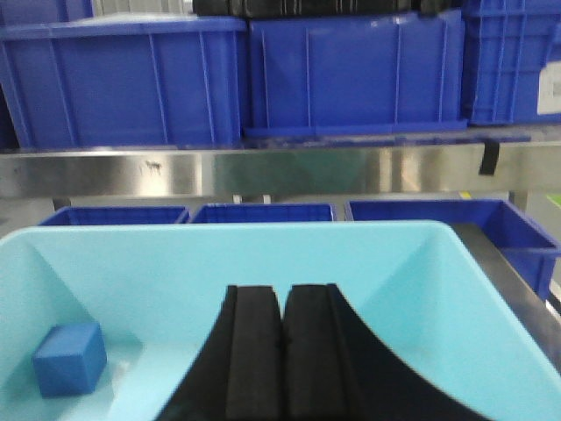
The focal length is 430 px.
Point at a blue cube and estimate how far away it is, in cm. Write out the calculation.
Location: (71, 357)
Endpoints: (34, 364), (106, 355)
Apparent size = √((106 − 34)² + (364 − 355)²) = 73 px
Actual size ≈ 4.9 cm
Depth = focal length × actual size / apparent size = 430 × 4.9 / 73 = 28.9 cm
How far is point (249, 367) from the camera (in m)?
0.082
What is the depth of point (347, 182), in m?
0.541
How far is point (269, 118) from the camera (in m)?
0.703
